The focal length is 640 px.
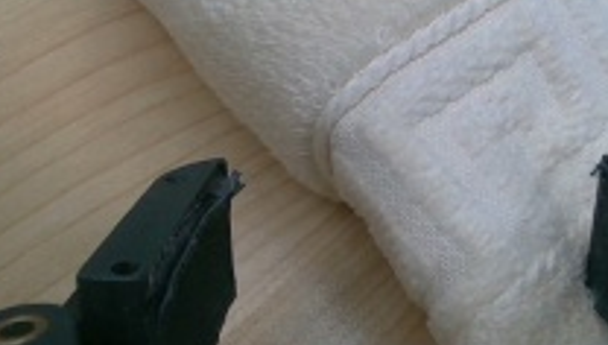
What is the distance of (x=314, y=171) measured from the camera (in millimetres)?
123

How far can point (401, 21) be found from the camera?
114 mm

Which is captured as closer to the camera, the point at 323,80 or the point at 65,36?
the point at 323,80

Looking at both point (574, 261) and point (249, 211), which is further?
point (249, 211)

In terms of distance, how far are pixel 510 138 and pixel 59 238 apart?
0.098 metres

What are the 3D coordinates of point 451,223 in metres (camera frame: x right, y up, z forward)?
(0.025, -0.009, 0.107)

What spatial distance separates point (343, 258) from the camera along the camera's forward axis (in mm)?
139

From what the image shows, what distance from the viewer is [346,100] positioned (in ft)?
0.362

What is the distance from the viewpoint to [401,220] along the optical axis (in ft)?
0.361

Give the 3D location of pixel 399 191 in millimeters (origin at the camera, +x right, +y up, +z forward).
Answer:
(17, -3, 110)

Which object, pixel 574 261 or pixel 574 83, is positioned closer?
pixel 574 261

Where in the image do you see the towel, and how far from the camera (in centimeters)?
(603, 36), 12.0 centimeters

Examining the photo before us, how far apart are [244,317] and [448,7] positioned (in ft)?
0.243

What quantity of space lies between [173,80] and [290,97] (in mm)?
60

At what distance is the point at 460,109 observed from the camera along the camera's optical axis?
112 mm

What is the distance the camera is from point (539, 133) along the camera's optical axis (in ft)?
0.358

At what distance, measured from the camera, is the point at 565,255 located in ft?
0.298
